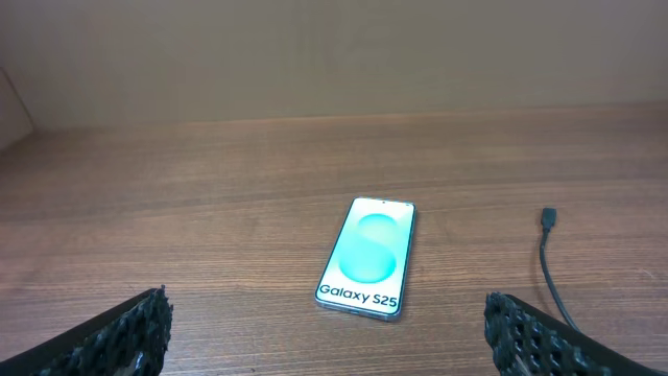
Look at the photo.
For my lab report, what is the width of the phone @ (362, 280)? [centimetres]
~7.0 centimetres.
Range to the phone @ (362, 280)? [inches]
~11.4 inches.
